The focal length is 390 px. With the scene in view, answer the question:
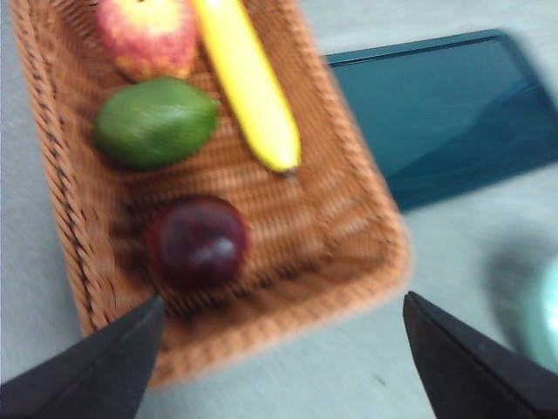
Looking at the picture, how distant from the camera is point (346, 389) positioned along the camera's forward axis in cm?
27.8

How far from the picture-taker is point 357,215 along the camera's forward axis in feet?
0.904

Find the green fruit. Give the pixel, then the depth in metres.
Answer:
(155, 122), 0.251 metres

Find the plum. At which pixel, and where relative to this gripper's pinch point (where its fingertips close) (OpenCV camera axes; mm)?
[200,242], offset (-50, -11, 105)

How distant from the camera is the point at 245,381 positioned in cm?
26.5

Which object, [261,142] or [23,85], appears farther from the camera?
[23,85]

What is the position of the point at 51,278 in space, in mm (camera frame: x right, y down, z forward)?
(-155, 45, 262)

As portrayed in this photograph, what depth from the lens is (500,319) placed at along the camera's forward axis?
32.3 centimetres

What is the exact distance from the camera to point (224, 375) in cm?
26.4

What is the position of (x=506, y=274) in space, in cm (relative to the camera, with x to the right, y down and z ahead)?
(18.8, 5.5, 33.9)

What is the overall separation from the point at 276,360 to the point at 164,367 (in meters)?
0.094

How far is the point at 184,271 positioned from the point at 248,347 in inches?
2.22

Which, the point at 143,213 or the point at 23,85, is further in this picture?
the point at 23,85

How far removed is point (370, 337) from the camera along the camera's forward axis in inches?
11.58

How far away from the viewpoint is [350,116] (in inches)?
14.15

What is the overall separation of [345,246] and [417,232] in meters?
0.085

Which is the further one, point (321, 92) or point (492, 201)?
point (492, 201)

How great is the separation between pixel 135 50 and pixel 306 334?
228 millimetres

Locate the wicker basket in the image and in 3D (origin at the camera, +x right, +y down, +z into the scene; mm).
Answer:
(349,254), at (45, 31, 280)

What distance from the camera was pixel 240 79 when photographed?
28.9 cm
